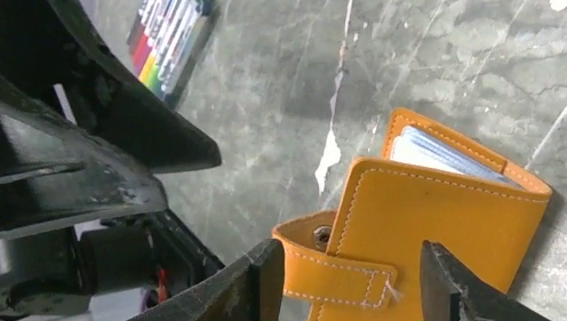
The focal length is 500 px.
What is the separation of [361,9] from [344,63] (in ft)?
0.10

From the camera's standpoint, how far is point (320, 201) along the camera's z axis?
0.963ft

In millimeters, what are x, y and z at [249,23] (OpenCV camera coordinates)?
(-21, -93, 352)

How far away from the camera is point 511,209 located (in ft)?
0.54

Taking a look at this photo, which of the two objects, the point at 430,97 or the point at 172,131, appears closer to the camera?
the point at 430,97

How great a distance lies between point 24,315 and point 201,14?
11.05 inches

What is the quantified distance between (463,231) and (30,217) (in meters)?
0.18

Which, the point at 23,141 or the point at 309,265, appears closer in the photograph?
the point at 309,265

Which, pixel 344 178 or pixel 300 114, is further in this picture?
pixel 300 114

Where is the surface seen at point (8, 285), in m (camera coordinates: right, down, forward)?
(-0.207, 0.096, 0.414)

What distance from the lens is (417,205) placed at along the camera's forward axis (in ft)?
0.56

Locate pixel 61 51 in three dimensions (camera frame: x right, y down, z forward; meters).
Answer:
(-0.105, -0.052, 0.264)

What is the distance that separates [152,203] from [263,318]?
103 millimetres

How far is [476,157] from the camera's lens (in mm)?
196

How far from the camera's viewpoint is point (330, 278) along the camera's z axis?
0.595 ft

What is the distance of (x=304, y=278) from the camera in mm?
182

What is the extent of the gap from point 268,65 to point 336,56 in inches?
2.86

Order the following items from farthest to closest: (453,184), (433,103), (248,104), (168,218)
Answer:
(168,218), (248,104), (433,103), (453,184)

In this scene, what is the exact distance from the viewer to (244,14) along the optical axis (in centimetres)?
36.0

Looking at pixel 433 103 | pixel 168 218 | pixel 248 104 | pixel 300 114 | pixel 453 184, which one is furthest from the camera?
pixel 168 218

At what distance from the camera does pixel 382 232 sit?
0.573ft

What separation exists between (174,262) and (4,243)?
0.13 m

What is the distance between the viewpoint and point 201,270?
43.7cm
